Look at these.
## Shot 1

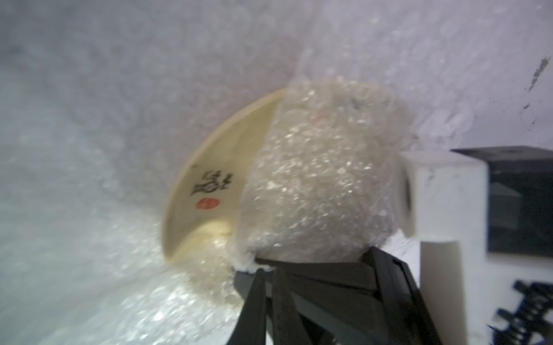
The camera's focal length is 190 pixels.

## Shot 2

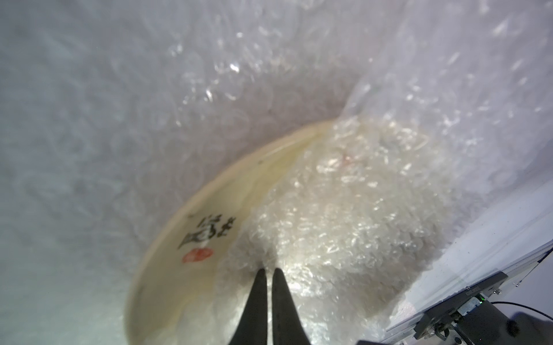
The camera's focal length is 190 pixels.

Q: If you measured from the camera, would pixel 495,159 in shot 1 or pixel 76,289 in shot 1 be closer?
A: pixel 495,159 in shot 1
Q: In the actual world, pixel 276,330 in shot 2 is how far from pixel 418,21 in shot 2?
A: 103 mm
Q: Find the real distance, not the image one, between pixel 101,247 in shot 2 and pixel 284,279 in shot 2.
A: 70 mm
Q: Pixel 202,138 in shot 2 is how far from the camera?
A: 59 mm
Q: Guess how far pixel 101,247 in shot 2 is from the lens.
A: 66 mm
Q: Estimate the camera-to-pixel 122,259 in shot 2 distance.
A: 72 mm
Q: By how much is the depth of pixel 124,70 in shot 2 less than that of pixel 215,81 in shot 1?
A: 39 mm
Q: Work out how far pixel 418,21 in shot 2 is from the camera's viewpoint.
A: 60 mm
